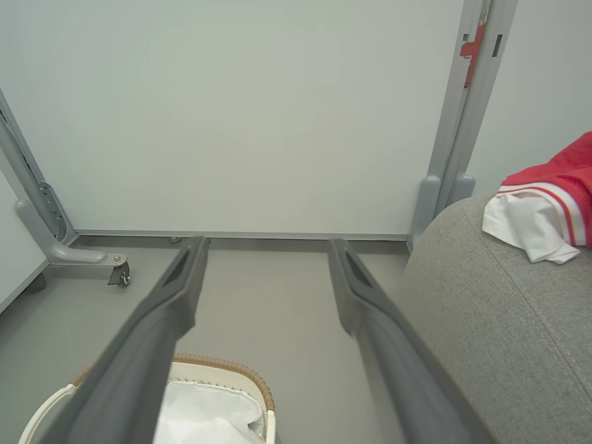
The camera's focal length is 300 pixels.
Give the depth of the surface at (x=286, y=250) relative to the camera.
35.5 inches.
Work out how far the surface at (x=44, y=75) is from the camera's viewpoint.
24.8 inches.
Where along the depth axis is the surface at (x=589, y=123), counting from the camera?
25.5 inches.
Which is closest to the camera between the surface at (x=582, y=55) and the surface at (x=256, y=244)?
The surface at (x=582, y=55).
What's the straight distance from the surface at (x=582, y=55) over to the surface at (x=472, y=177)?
10.6 inches.
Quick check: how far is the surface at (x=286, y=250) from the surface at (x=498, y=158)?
21.5 inches.
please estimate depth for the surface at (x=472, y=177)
28.2 inches.
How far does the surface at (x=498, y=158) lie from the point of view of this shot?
27.5 inches.
